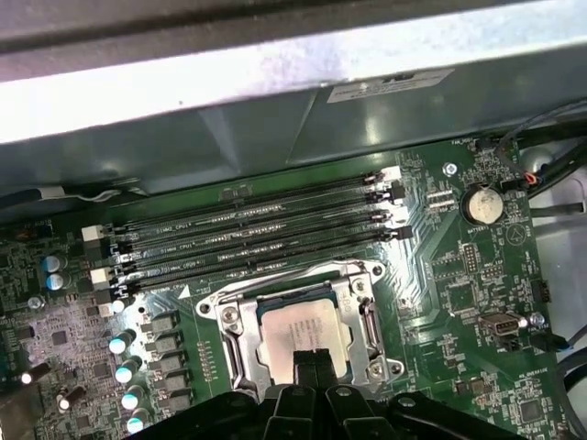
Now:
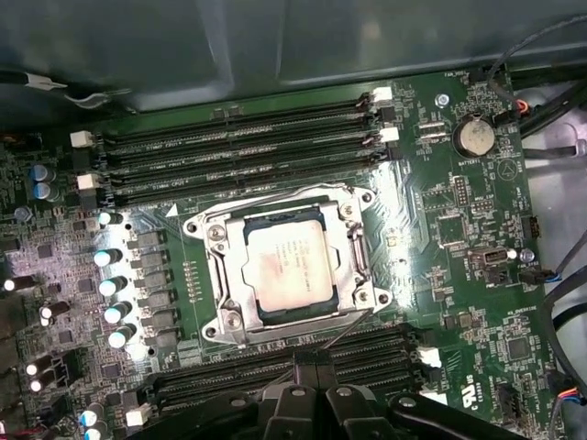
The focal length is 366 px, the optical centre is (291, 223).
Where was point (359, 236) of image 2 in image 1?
[370, 312]
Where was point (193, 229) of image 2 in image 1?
[206, 310]
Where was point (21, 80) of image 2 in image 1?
[35, 197]
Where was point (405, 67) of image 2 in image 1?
[413, 140]
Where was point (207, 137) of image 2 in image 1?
[217, 217]
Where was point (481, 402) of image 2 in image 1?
out of view
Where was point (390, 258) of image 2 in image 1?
[401, 328]
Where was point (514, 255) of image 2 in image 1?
[524, 323]
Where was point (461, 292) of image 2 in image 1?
[473, 359]
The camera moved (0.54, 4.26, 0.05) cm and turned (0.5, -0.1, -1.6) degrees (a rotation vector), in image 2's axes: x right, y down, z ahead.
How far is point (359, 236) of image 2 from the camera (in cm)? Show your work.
In image 1: (370, 312)
Lens distortion: small
With the camera's turn undone = (370, 312) rotated by (-0.5, 0.1, 1.6) degrees = (368, 318)
Disparity in y = 318 - 236 = 82 px
Pixels from centre = 318 - 223 = 95 px
Depth = (focal length × move down - pixels from centre × move ahead) / disparity = (366 × 4.26 - 95 × 0.05) / 82 = (1559.16 - 4.75) / 82 = 1554.41 / 82 = 19.0 cm
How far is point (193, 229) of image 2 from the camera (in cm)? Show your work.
In image 1: (206, 310)
Lens distortion: small
With the camera's turn undone = (206, 310) rotated by (-0.5, 0.1, 1.6) degrees = (204, 311)
Disparity in y = 311 - 229 = 82 px
Pixels from centre = 311 - 223 = 88 px
Depth = (focal length × move down - pixels from centre × move ahead) / disparity = (366 × 4.26 - 88 × 0.05) / 82 = (1559.16 - 4.4) / 82 = 1554.76 / 82 = 19.0 cm
